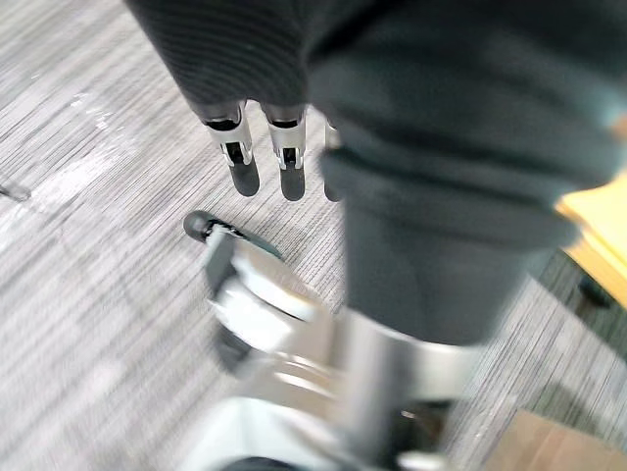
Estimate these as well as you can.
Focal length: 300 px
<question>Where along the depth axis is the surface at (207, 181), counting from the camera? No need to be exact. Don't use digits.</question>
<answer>Twenty-three inches</answer>
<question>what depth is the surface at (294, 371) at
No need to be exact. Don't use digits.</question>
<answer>Seven inches</answer>
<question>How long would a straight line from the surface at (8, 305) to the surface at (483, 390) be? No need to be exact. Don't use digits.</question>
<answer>Thirty-six inches</answer>
